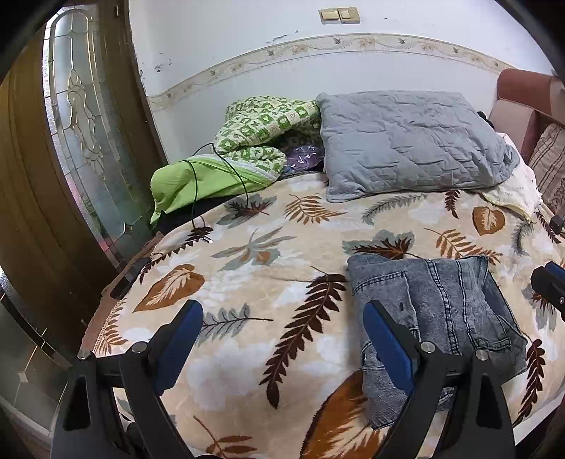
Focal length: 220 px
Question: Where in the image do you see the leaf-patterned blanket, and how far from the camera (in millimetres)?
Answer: <268, 268>, 371 millimetres

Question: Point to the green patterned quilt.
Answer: <261, 131>

